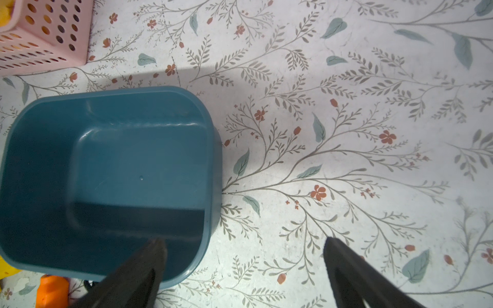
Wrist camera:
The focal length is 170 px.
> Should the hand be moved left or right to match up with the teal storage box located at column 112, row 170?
left
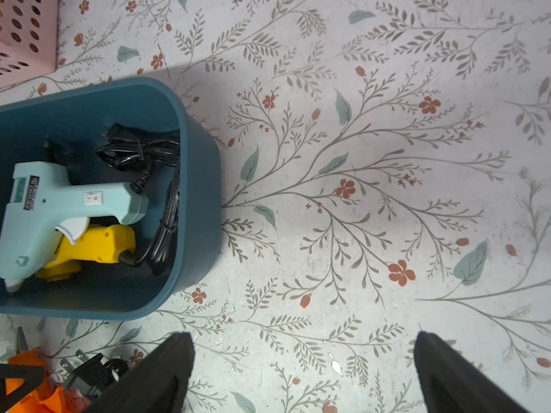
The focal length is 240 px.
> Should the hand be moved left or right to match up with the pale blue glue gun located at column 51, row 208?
left
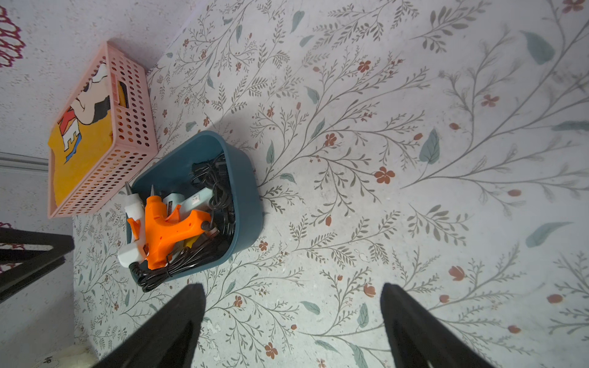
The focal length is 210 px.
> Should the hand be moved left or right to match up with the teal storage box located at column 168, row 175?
left
